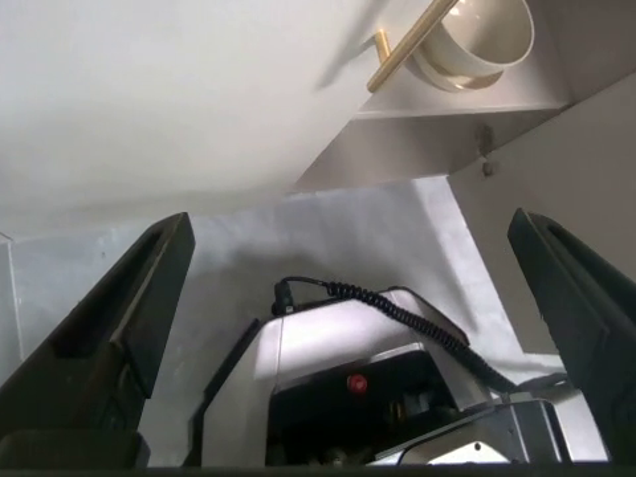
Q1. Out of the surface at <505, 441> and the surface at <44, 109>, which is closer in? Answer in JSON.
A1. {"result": "surface at <44, 109>"}

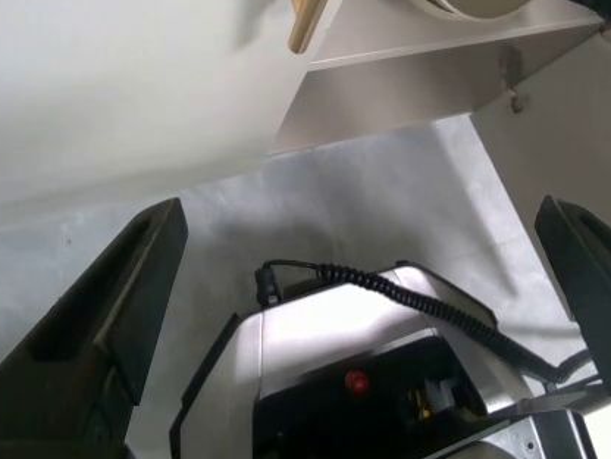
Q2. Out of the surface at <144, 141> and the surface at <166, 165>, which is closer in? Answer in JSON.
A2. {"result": "surface at <144, 141>"}

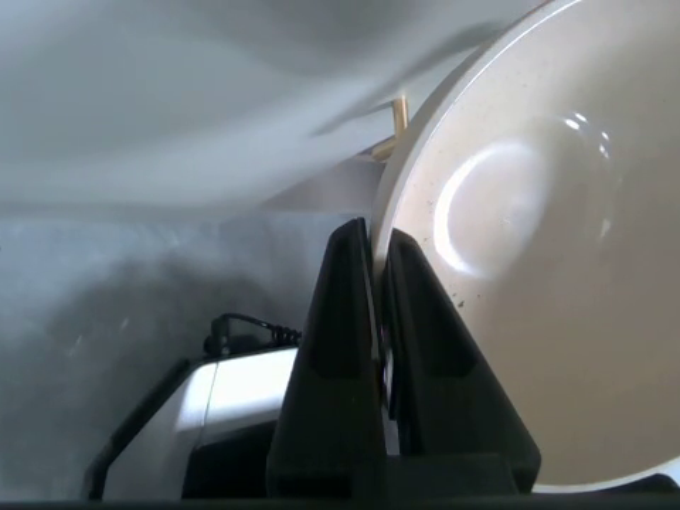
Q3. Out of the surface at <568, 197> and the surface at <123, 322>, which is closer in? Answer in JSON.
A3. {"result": "surface at <568, 197>"}

